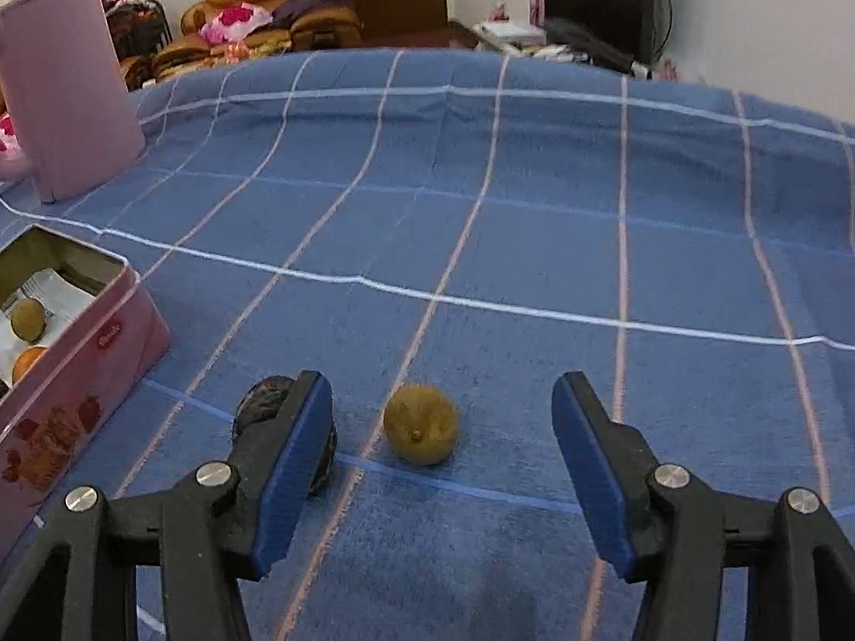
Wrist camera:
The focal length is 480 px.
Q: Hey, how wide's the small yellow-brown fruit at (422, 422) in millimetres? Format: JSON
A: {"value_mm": 27}
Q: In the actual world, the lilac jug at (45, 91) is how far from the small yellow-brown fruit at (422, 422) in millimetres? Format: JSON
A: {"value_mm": 444}
